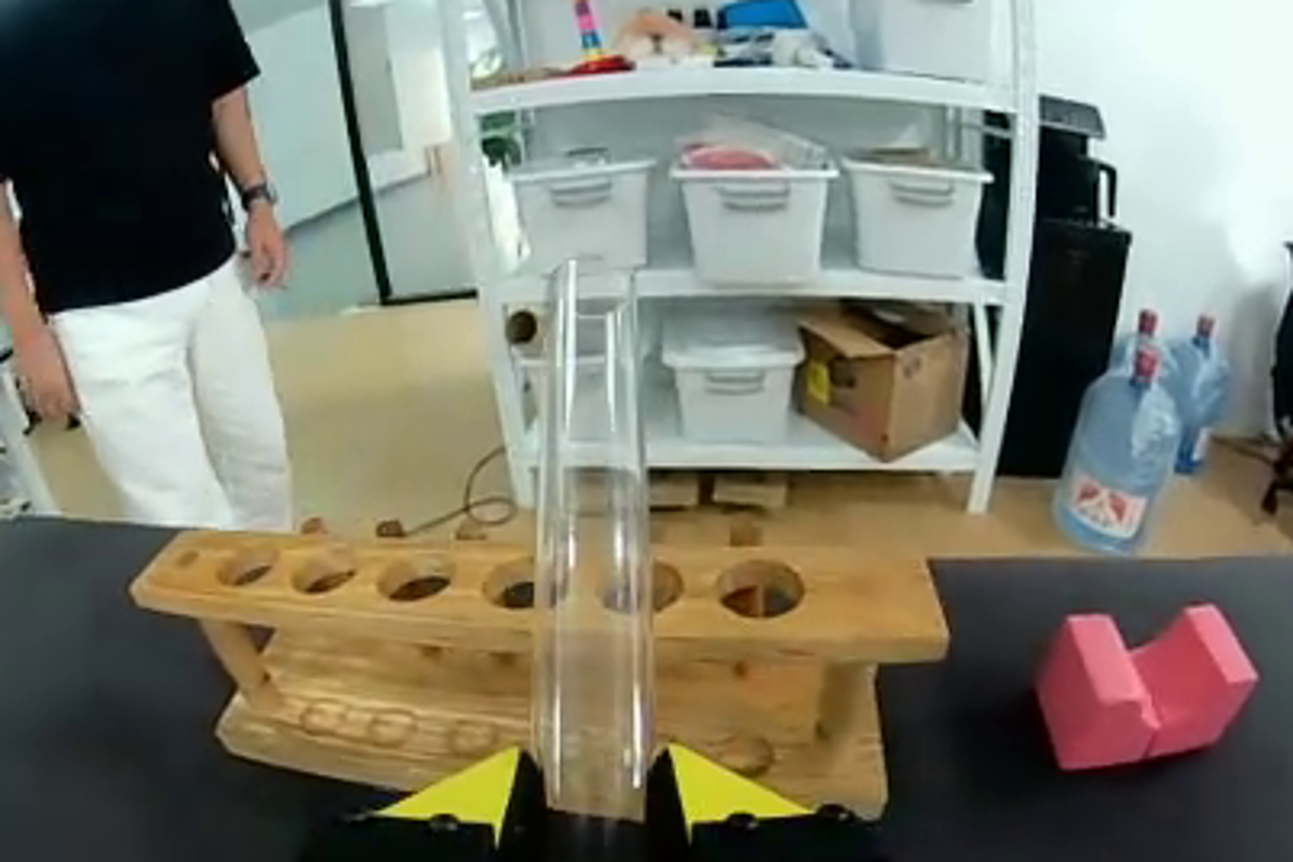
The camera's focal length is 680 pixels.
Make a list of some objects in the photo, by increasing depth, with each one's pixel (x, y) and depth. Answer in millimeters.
pink foam block: [1104, 702], 171 mm
wooden test tube rack: [390, 664], 244 mm
white metal shelf: [689, 82], 1097 mm
white plastic bin: [911, 220], 1150 mm
white plastic bin: [751, 229], 1151 mm
blue water jug: [1120, 461], 1202 mm
white plastic bin: [599, 210], 1259 mm
white metal shelf: [664, 278], 1307 mm
cardboard box: [886, 381], 1327 mm
white plastic bin: [734, 368], 1418 mm
white metal shelf: [808, 448], 1500 mm

